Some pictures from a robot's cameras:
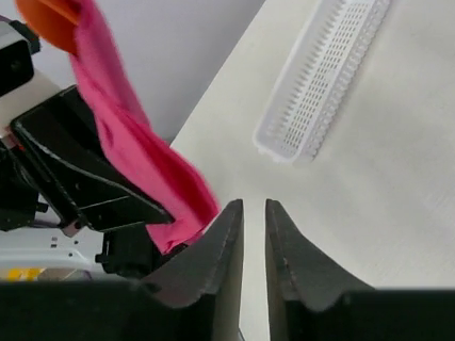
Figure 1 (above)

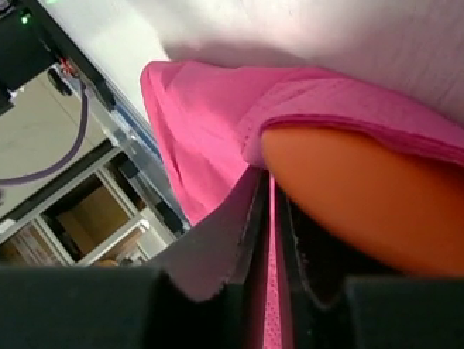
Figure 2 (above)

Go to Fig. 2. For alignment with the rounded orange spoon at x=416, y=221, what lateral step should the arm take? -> Right 2.2 cm.
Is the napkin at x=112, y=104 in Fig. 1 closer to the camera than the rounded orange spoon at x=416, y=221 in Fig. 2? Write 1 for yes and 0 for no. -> 0
